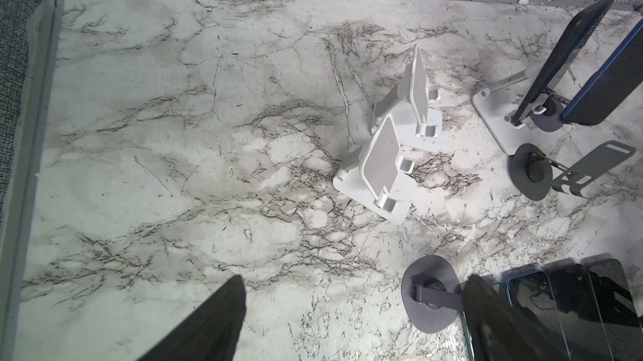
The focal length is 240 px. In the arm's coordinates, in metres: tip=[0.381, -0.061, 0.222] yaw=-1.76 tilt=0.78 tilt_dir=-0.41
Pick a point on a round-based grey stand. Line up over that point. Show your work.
Round-based grey stand: pixel (530, 171)
Where the gripper would land: (314, 249)
Offset right in the picture ≈ 0.333 m
Offset up in the picture ≈ 0.104 m
Picture right, in the arm's axes = (cos(yaw), sin(yaw)) = (cos(-1.76), sin(-1.76)) = (-0.188, -0.982)
Picture up, in the arm's axes = (-sin(yaw), cos(yaw)) = (0.982, -0.188)
Move = offset right * picture right + offset up * picture up = 0.333 * (-0.188, -0.982) + 0.104 * (0.982, -0.188) = (0.040, -0.347) m
Target = tip + move = (0.381, -0.061) + (0.040, -0.347) = (0.421, -0.408) m
Length of the move = sqrt(0.040^2 + (-0.347)^2) = 0.349 m
Lined up before moving (within 0.02 m)? 0.349 >= 0.02, so no
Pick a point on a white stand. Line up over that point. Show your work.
White stand: pixel (418, 121)
Where the gripper would land: (314, 249)
Offset right in the picture ≈ 0.110 m
Offset up in the picture ≈ 0.136 m
Picture right, in the arm's axes = (cos(yaw), sin(yaw)) = (cos(-1.76), sin(-1.76)) = (-0.188, -0.982)
Picture up, in the arm's axes = (-sin(yaw), cos(yaw)) = (0.982, -0.188)
Move = offset right * picture right + offset up * picture up = 0.110 * (-0.188, -0.982) + 0.136 * (0.982, -0.188) = (0.113, -0.134) m
Target = tip + move = (0.381, -0.061) + (0.113, -0.134) = (0.494, -0.195) m
Length of the move = sqrt(0.113^2 + (-0.134)^2) = 0.175 m
Lined up before moving (within 0.02 m)? 0.175 >= 0.02, so no
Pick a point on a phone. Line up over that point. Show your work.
Phone: pixel (570, 281)
Where the gripper would land: (314, 249)
Offset right in the picture ≈ 0.374 m
Offset up in the picture ≈ -0.049 m
Picture right, in the arm's axes = (cos(yaw), sin(yaw)) = (cos(-1.76), sin(-1.76)) = (-0.188, -0.982)
Picture up, in the arm's axes = (-sin(yaw), cos(yaw)) = (0.982, -0.188)
Move = offset right * picture right + offset up * picture up = 0.374 * (-0.188, -0.982) + (-0.049) * (0.982, -0.188) = (-0.118, -0.358) m
Target = tip + move = (0.381, -0.061) + (-0.118, -0.358) = (0.263, -0.419) m
Length of the move = sqrt((-0.118)^2 + (-0.358)^2) = 0.377 m
Lined up before moving (within 0.02 m)? 0.377 >= 0.02, so no
